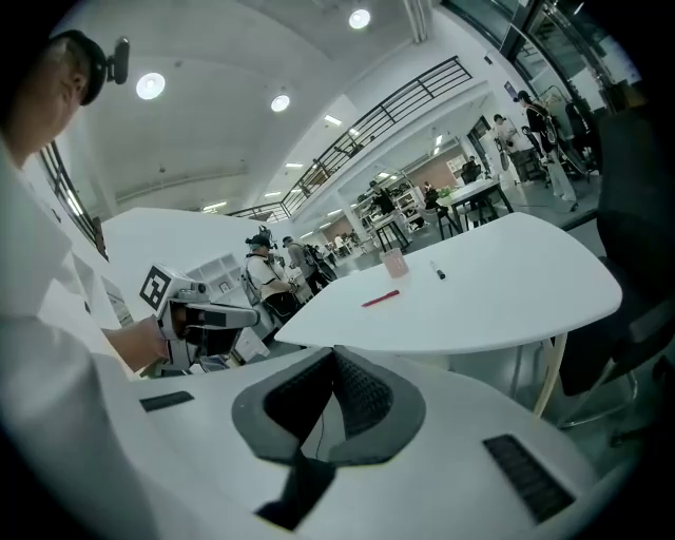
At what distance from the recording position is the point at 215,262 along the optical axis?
2532mm

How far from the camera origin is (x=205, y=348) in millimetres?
187

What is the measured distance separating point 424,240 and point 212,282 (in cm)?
425.9

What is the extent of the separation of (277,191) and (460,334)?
23.001 feet

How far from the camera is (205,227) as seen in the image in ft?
8.439

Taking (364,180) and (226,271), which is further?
(364,180)

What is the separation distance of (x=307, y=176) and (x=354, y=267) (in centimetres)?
385.7

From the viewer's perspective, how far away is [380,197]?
316.7 cm

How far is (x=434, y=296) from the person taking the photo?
391mm

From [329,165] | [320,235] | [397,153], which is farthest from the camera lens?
[320,235]

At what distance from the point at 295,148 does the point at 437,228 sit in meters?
5.273

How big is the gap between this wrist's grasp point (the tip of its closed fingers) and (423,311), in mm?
354

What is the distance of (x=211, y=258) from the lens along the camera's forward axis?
8.141 ft

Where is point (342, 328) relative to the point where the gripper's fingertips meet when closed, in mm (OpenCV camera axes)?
(29, 159, 412)

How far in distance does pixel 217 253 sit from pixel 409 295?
3289mm

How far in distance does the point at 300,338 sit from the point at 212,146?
6079mm

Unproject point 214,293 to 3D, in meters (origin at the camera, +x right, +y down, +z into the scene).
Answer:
(-2.088, 0.476, 2.340)

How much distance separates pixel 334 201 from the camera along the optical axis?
5247 mm

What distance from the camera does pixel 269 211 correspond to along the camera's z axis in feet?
19.231

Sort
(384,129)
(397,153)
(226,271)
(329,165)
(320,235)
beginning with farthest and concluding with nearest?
(320,235), (329,165), (397,153), (384,129), (226,271)

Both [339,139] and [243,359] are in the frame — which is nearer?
[243,359]

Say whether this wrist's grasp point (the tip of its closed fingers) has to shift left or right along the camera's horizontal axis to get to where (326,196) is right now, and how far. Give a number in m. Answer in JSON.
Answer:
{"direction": "left", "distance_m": 0.303}

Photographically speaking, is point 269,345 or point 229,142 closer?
point 269,345

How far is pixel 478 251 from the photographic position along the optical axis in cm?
42.4

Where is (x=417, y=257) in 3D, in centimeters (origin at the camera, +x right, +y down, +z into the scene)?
(38.4, -3.9, 70.2)

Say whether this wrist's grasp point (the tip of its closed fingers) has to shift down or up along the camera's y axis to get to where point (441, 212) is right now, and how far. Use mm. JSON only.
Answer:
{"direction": "up", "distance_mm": 782}

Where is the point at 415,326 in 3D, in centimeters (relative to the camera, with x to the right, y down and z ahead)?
(18.8, 14.3, 34.1)
